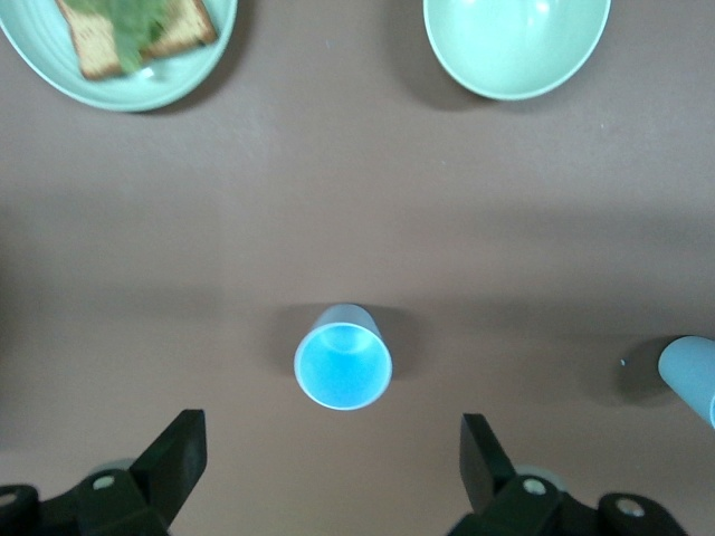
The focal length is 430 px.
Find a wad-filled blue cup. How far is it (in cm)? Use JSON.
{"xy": [343, 363], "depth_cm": 41.8}
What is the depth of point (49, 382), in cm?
44.9
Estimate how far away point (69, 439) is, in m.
0.466
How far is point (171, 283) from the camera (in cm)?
42.2
